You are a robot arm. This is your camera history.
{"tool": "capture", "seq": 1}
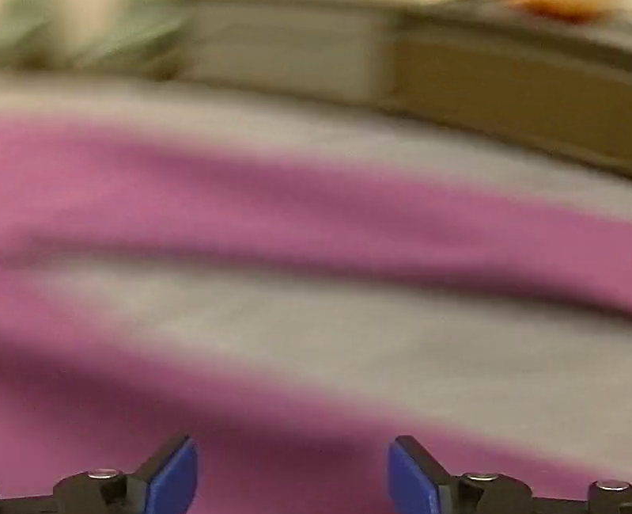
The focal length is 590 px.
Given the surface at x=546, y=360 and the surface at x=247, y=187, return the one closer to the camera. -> the surface at x=546, y=360
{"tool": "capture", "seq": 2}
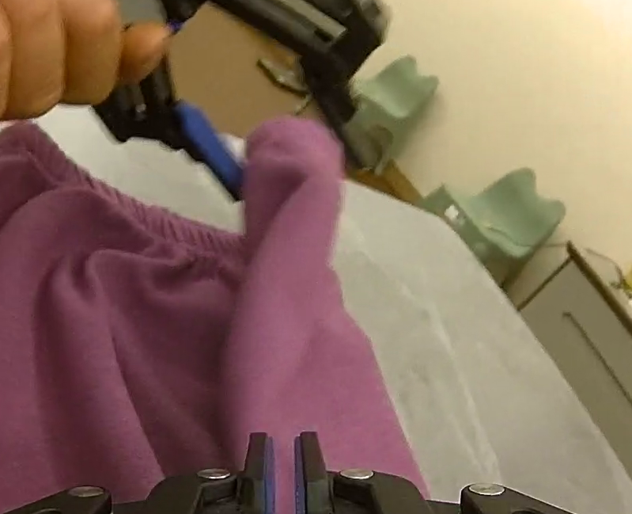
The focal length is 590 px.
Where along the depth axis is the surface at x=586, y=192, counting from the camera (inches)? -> 64.5 inches
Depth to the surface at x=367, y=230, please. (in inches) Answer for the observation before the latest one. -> 13.8 inches
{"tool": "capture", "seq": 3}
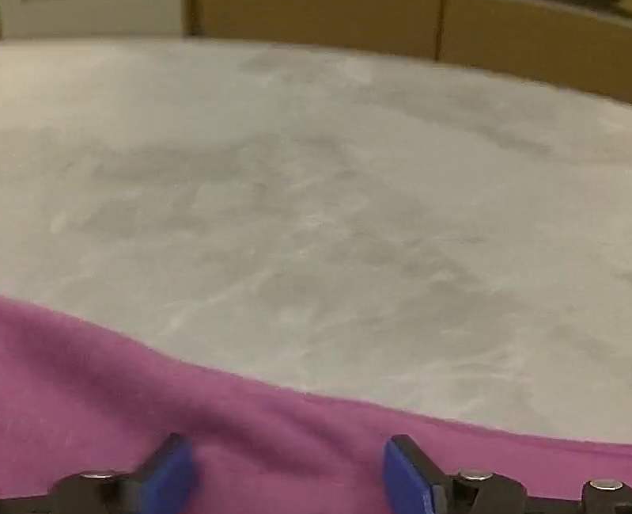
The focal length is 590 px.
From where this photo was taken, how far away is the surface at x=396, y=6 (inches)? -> 44.3 inches
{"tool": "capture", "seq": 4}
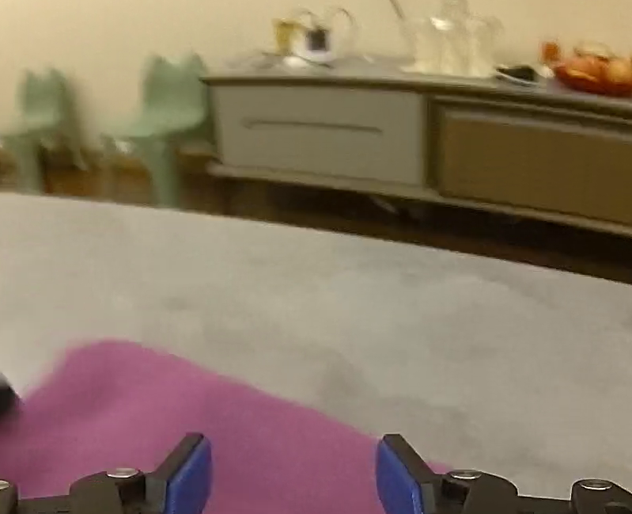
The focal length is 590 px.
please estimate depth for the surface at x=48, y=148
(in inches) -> 86.6 inches
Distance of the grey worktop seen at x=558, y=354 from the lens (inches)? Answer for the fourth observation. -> 12.9 inches
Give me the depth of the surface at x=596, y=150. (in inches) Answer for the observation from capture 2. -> 64.4 inches
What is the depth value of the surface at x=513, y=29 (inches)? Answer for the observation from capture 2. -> 74.9 inches
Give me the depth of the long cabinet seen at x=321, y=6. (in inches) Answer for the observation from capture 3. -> 45.4 inches
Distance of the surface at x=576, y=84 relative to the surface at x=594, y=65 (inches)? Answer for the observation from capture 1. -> 2.3 inches
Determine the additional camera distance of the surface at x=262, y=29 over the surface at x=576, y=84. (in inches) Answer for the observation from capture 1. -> 10.5 inches
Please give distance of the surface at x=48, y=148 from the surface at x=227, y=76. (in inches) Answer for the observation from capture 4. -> 46.2 inches
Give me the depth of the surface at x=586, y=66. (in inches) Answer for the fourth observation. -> 43.3 inches
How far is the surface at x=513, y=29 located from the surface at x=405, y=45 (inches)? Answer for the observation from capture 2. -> 18.1 inches
